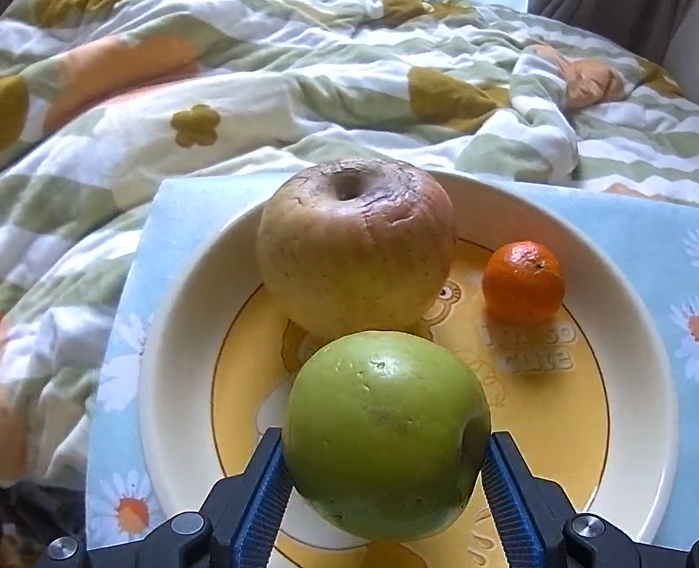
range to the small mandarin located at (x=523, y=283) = 17 cm
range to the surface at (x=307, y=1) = 80 cm
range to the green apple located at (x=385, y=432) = 9 cm
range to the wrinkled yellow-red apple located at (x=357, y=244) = 13 cm
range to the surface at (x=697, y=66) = 88 cm
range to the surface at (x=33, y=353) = 36 cm
